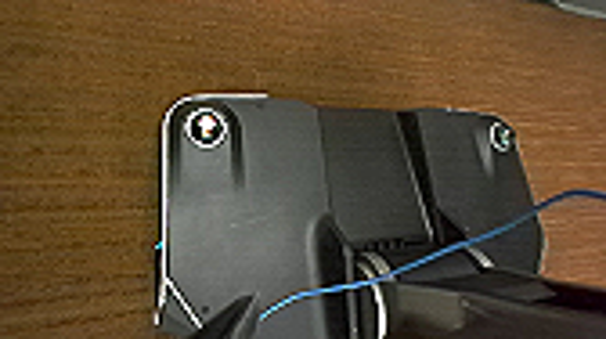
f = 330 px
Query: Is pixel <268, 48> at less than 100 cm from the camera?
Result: Yes
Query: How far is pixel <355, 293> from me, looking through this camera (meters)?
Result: 0.398 m
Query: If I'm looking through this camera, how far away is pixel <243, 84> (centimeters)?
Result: 68.5 cm
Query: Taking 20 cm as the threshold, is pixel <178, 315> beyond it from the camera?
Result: Yes
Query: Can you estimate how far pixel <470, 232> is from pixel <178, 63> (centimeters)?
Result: 68.8 cm
